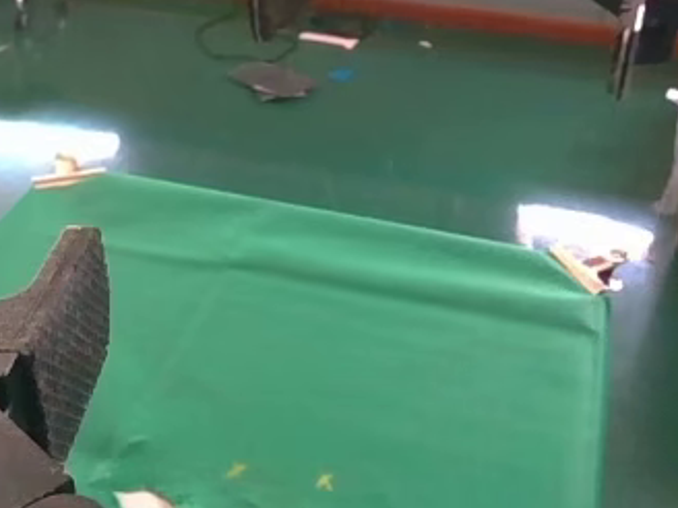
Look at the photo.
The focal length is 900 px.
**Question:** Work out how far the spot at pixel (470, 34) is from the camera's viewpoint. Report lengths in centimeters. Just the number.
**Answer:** 331.6

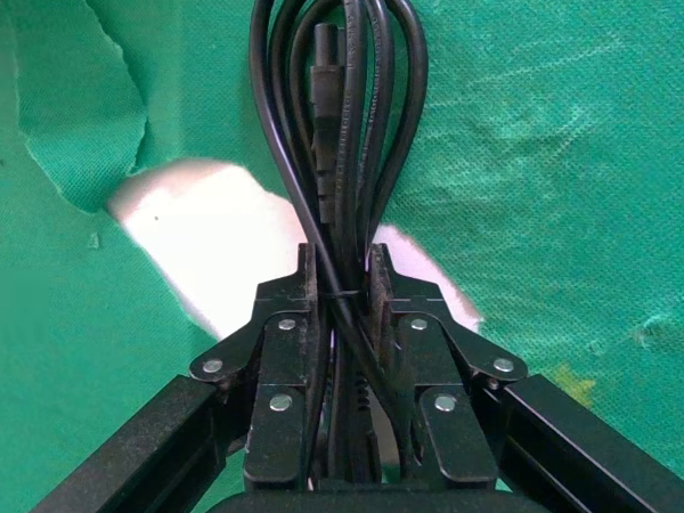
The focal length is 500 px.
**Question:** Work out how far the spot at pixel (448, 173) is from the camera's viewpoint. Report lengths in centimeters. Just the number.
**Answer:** 17.3

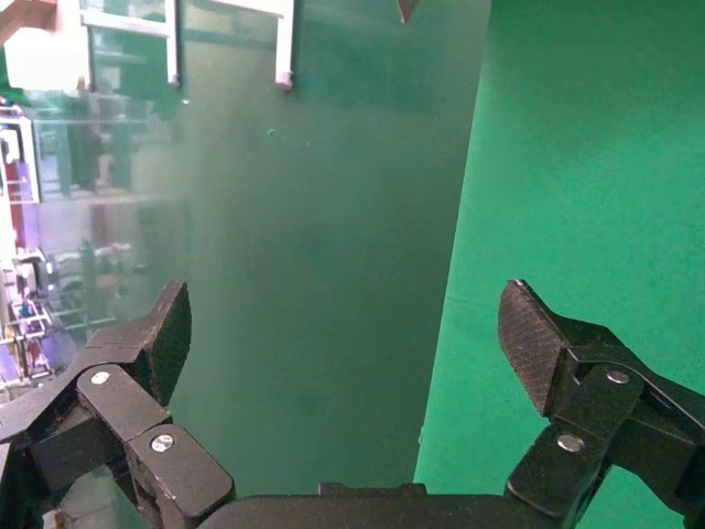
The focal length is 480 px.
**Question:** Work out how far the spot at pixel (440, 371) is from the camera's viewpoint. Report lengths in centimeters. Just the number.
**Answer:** 38.5

